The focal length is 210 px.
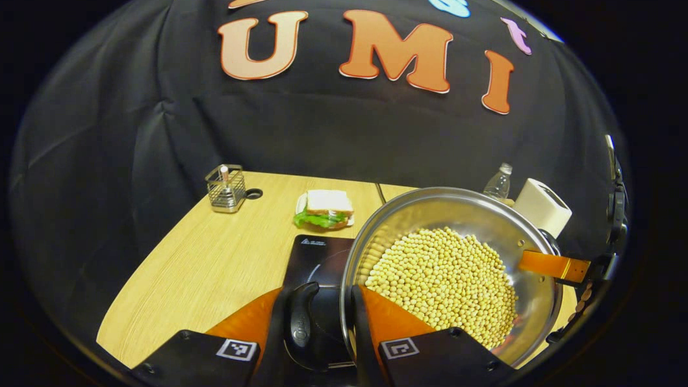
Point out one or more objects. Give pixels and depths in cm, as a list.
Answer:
- induction cooktop [315, 254]: 33.5 cm
- steel pot [477, 219]: 25.5 cm

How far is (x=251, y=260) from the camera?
0.35 meters

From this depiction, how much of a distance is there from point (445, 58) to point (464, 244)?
2.140ft

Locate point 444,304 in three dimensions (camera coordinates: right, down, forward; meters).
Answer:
(0.116, 0.135, 0.177)

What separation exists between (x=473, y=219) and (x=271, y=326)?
286 millimetres

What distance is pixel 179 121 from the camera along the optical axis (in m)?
0.54

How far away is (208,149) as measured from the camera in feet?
2.19

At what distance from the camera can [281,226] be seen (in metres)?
0.46

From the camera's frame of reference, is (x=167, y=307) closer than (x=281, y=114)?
Yes

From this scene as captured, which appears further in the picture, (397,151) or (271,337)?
(397,151)

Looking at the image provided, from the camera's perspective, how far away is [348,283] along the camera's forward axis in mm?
138

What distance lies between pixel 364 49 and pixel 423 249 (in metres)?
0.63

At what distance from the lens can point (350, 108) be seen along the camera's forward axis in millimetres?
602

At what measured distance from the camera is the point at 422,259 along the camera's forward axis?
0.23 m

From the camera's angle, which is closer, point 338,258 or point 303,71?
point 338,258

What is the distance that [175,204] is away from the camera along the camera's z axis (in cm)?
58.1

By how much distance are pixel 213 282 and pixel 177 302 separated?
0.282ft

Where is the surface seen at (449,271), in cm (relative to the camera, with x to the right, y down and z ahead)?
(13.3, 10.6, 21.6)
